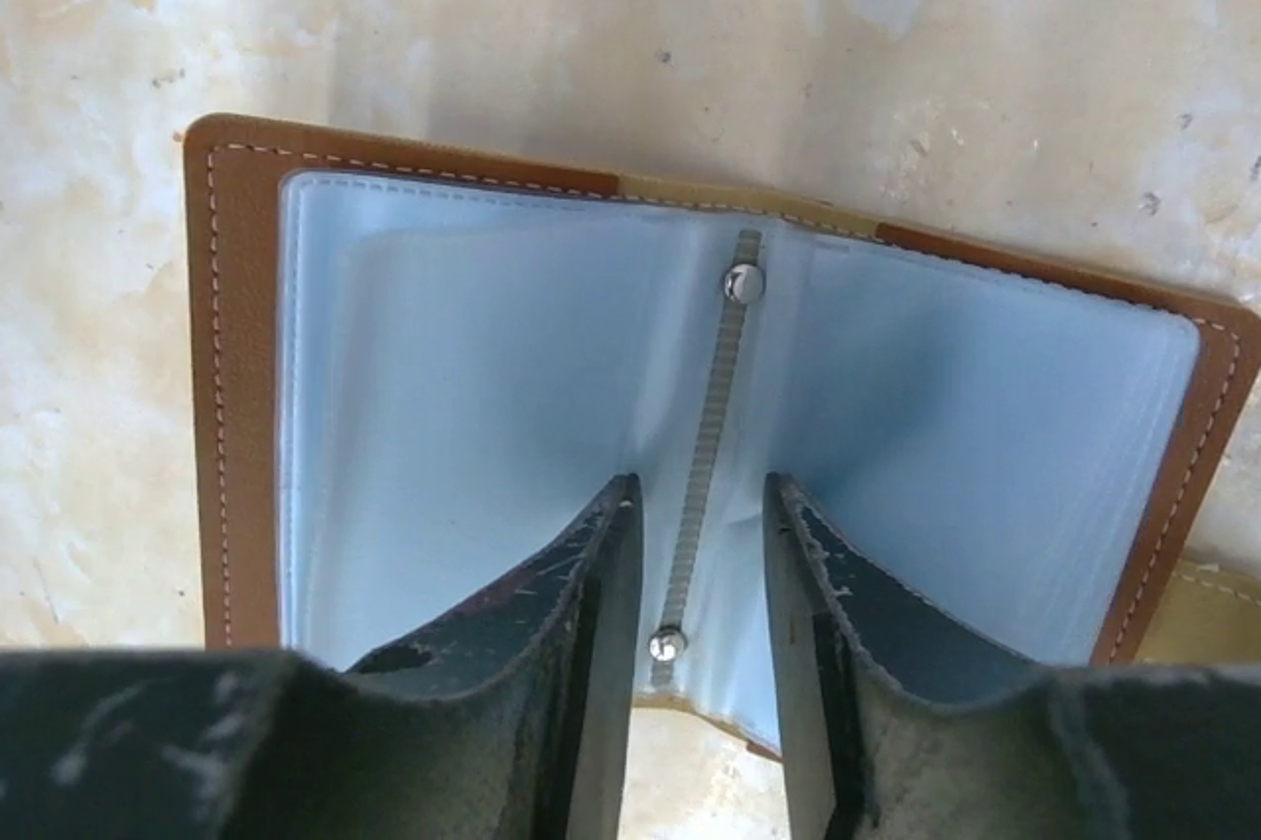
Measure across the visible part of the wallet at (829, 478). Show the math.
Real span ≈ 15.3 cm
Edges: (194, 388), (1186, 530)
Apparent span = √((1186 − 194)² + (530 − 388)²) = 1002 px
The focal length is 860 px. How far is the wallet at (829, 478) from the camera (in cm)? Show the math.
Distance from the camera = focal length × real span / apparent span = 860 × 15.3 / 1002 = 13.1 cm
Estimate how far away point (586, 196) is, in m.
0.13
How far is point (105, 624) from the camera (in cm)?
22.3
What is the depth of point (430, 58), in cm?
15.1
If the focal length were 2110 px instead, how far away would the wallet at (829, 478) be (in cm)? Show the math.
Distance from the camera = focal length × real span / apparent span = 2110 × 15.3 / 1002 = 32.2 cm
